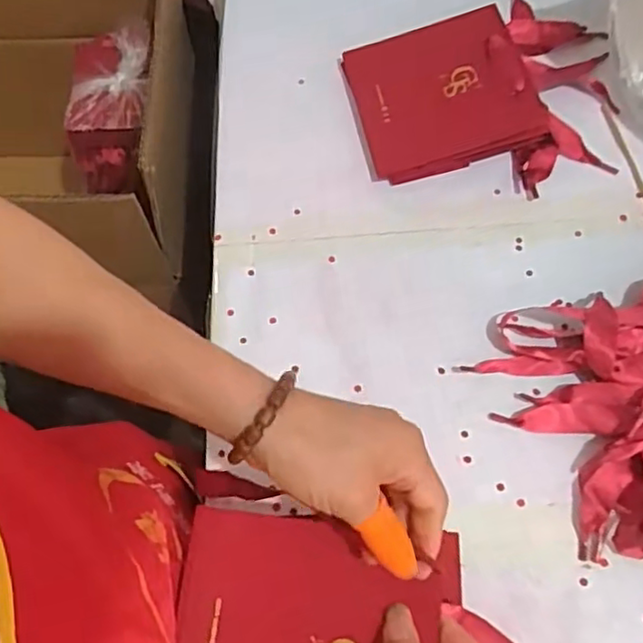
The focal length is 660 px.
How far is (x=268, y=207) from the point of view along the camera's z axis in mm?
537

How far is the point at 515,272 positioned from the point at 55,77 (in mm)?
762

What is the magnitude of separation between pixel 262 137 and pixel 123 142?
32.1 centimetres

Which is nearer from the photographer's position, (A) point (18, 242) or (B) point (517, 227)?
(A) point (18, 242)

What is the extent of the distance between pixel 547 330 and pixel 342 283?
157 millimetres

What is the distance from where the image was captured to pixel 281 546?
0.358m

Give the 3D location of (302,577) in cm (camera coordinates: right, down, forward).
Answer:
(-1.0, 13.8, 35.2)

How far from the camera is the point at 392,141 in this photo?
559 mm

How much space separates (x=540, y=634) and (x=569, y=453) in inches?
4.67

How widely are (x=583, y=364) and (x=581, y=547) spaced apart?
0.403 feet

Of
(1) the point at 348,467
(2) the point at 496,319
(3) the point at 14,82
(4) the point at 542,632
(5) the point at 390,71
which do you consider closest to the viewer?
(1) the point at 348,467

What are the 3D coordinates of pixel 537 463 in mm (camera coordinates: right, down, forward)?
(147, 97, 450)

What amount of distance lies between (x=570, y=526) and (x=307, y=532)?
18.7cm

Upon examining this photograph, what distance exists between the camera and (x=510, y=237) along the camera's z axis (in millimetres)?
531

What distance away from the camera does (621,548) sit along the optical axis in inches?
16.40

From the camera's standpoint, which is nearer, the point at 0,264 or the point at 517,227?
the point at 0,264

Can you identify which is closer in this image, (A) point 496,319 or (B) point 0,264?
(B) point 0,264

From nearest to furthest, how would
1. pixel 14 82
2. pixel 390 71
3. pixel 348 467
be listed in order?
pixel 348 467, pixel 390 71, pixel 14 82

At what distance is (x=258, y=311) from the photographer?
0.501m

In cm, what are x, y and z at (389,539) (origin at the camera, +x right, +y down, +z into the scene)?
(3.3, 10.7, 32.3)

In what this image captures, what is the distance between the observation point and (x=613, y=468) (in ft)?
1.426

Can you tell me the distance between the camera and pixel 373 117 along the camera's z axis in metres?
0.572

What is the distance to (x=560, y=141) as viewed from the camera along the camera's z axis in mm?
555
